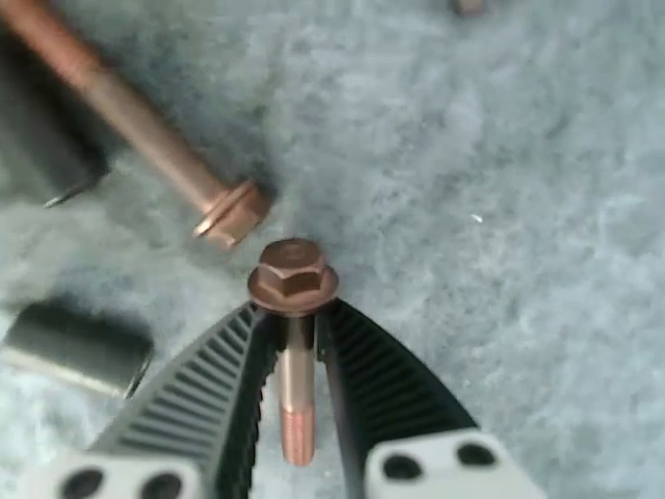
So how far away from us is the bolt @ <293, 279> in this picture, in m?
It's roughly 0.107 metres from the lens.
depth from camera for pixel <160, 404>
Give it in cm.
The depth is 8.8 centimetres.
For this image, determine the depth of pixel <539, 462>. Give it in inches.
It's 5.6 inches away.
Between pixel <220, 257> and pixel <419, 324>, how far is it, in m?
Around 0.058 metres, point to point.
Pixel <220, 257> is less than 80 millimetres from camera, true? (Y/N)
N.
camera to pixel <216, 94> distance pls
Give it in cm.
Around 11.1 centimetres.
